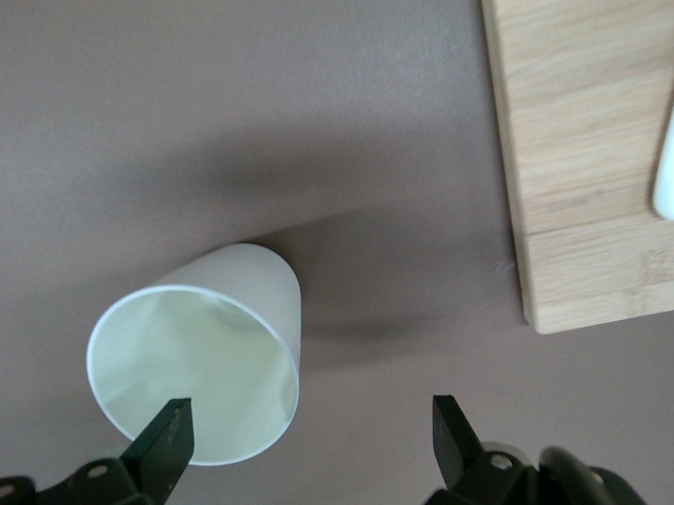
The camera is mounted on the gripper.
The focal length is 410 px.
Q1. Give me the range from the camera to point x=309, y=355.
A1. 230 mm

Q2. Is point x=86, y=193 in excess of 260 mm from the lens?
A2. no

Q3. Give the 3D distance separating point x=309, y=355 and point x=86, y=193.
A3. 144 mm

Q4. Seen from the camera, which is farther off, point x=156, y=275 or point x=639, y=24?
A4. point x=156, y=275

Q5. Range to point x=423, y=58?
A5. 181 mm

Q6. Can you tell how far point x=126, y=363 is from the camera?
A6. 163 mm

